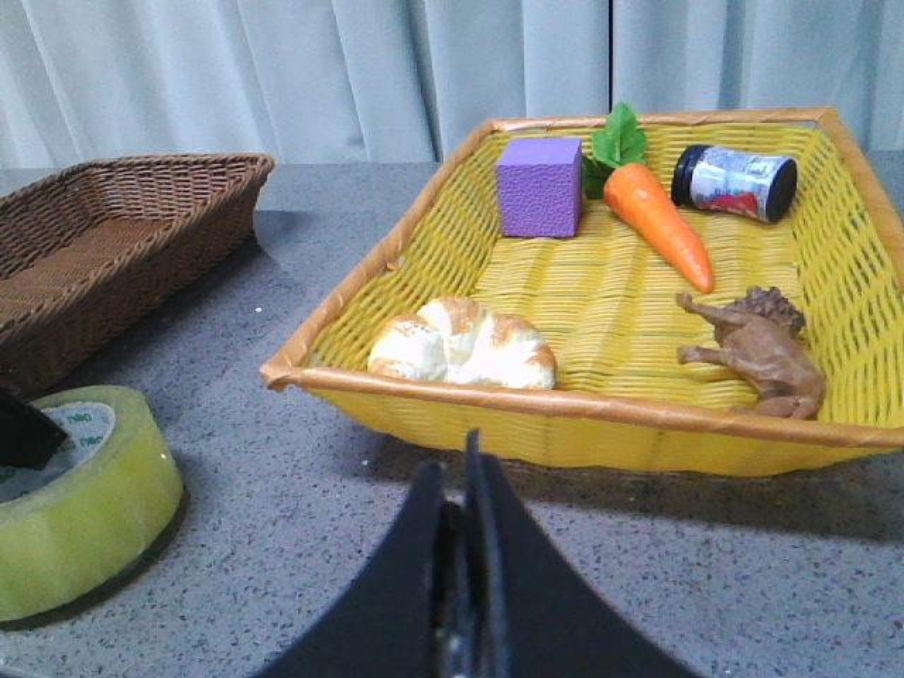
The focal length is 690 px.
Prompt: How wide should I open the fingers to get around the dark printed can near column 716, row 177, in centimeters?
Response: Approx. 4.4 centimetres

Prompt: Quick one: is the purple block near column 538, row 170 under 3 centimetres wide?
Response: No

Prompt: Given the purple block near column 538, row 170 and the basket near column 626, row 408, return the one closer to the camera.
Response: The basket

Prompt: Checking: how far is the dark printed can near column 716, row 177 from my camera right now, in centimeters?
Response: Approx. 52.4 centimetres

